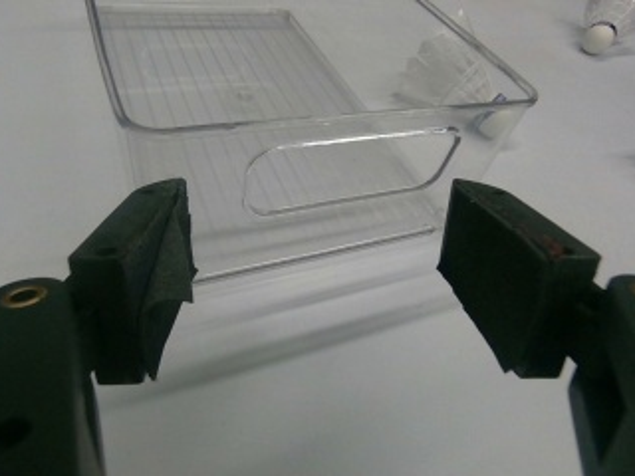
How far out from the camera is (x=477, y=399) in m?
0.174

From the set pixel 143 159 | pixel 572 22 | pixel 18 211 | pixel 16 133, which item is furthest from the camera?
pixel 572 22

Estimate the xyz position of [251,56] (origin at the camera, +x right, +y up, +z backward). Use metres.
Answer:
(-0.048, 0.131, -0.307)

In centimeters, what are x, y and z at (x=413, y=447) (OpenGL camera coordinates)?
(3.5, -7.6, -15.8)

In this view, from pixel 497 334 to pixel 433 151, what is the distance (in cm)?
20.3

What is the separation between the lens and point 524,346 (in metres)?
0.084

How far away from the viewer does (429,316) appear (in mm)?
195

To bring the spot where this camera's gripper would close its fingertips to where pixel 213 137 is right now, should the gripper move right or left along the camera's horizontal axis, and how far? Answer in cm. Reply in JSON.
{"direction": "left", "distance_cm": 3.0}

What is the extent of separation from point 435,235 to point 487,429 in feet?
0.317

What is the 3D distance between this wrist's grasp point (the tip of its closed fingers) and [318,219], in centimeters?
11.0

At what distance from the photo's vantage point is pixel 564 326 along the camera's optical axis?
3.23 inches

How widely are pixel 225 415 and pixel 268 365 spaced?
24 mm

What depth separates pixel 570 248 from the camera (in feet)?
0.263

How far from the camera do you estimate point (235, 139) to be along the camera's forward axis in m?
0.128

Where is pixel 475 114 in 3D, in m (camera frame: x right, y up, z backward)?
(0.059, 0.046, -0.163)

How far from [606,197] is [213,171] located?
0.262 metres

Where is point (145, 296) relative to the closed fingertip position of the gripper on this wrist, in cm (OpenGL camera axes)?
(-3.2, -1.6, 2.8)

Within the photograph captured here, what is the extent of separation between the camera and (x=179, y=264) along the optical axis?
94 mm

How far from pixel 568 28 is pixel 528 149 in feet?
0.918

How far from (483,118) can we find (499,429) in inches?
4.73

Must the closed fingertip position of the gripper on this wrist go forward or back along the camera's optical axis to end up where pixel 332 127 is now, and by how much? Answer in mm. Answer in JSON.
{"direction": "forward", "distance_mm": 34}

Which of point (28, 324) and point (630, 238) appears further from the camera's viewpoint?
point (630, 238)

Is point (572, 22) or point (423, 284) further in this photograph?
point (572, 22)

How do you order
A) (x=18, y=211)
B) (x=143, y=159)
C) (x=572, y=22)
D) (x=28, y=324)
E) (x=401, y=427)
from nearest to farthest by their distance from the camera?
(x=28, y=324) → (x=143, y=159) → (x=401, y=427) → (x=18, y=211) → (x=572, y=22)

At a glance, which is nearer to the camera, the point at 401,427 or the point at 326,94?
the point at 401,427

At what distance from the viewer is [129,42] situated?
0.286 metres

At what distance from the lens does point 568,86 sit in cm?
37.9
